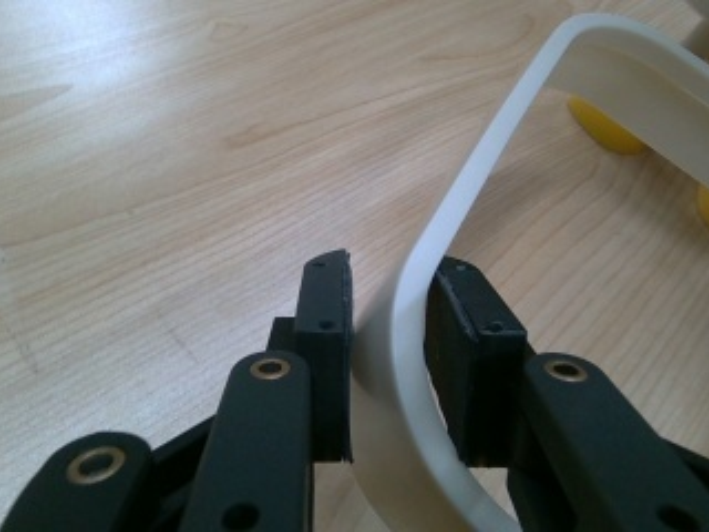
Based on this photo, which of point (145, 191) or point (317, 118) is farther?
point (317, 118)

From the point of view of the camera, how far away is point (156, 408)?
5.28 inches

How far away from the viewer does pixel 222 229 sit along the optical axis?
167mm

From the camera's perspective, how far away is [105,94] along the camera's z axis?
0.600ft

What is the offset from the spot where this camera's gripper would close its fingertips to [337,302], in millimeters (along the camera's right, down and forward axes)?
(-10, -1, -28)

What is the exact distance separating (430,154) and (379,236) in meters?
0.053

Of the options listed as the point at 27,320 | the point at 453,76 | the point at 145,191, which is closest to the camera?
the point at 27,320

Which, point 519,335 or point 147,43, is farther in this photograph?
point 147,43

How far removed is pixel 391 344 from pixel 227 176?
118mm

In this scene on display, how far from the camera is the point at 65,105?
17.6cm

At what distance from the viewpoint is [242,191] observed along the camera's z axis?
0.580 feet

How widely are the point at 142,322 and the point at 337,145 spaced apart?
10.4cm

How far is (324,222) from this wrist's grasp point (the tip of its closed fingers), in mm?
72

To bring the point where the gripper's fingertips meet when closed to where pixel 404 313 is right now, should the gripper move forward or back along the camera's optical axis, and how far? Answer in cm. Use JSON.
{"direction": "back", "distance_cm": 2.6}

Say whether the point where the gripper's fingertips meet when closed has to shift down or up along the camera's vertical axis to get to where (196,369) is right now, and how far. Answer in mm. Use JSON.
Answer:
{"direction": "down", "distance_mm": 23}

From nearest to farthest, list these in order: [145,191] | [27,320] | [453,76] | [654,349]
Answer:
[27,320] < [145,191] < [654,349] < [453,76]

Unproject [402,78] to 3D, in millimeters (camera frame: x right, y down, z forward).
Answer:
(23, -90, 231)

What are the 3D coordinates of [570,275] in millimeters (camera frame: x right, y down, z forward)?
(87, 4, 196)

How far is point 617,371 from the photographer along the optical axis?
0.585 ft

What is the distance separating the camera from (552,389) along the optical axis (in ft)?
0.218

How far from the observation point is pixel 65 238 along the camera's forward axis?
151 mm

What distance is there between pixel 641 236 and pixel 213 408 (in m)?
0.196

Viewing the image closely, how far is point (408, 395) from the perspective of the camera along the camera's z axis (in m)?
0.080

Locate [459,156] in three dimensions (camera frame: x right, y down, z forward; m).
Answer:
(0.047, -0.049, 0.215)

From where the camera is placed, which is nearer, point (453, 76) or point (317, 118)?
point (317, 118)

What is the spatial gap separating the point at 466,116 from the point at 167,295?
0.159 metres
